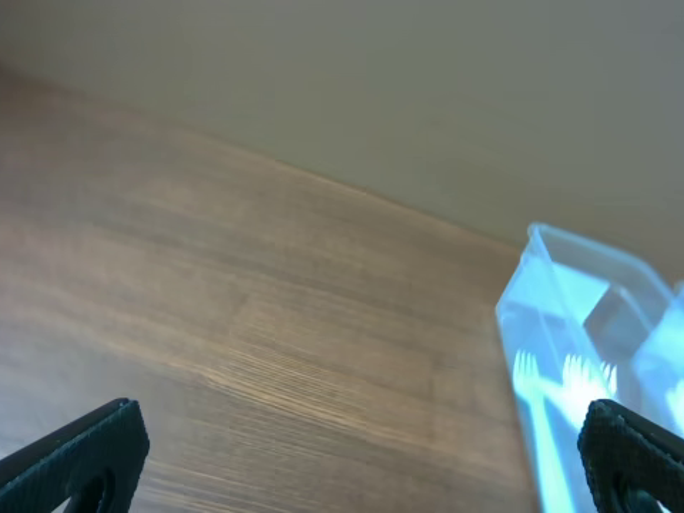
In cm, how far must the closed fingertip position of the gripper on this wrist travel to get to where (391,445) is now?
23.1

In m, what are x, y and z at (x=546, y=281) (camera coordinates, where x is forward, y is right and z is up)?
(0.378, 0.171, -0.021)

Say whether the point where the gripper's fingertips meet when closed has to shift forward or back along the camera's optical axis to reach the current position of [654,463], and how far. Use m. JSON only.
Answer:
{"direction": "back", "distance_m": 0.026}

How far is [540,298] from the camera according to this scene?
1.244 ft

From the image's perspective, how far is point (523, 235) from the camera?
0.630 m

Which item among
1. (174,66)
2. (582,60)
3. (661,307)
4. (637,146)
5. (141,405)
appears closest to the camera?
(141,405)

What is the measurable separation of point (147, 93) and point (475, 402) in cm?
54.9

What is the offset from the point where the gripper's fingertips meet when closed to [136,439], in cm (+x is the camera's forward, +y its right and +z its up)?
(0.0, -4.6, -0.3)

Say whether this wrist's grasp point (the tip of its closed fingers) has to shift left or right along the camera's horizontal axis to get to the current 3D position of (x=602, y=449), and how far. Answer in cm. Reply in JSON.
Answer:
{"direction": "right", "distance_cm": 4.5}

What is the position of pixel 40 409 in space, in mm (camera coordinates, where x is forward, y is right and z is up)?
(259, -164, -84)

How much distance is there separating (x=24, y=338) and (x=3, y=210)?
0.150m

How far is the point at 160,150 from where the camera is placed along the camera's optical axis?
0.551 metres

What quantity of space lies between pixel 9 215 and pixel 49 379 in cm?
17.6

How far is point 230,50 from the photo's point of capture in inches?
22.42

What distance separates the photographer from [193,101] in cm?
61.1

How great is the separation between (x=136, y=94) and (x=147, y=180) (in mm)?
198

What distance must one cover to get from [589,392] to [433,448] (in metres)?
0.108

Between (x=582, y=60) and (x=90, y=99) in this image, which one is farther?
(x=90, y=99)

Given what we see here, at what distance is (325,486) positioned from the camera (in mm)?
268

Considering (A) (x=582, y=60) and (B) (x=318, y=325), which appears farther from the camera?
(A) (x=582, y=60)

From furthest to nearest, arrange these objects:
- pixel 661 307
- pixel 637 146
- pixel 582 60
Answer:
1. pixel 637 146
2. pixel 582 60
3. pixel 661 307

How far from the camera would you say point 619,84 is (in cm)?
51.3

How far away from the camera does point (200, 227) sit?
0.446 m

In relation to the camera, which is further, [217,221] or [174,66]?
[174,66]

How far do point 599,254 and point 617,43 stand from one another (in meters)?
0.243

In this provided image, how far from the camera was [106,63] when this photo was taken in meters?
0.602

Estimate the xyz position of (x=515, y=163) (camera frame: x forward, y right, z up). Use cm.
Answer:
(58.1, 22.2, 12.0)
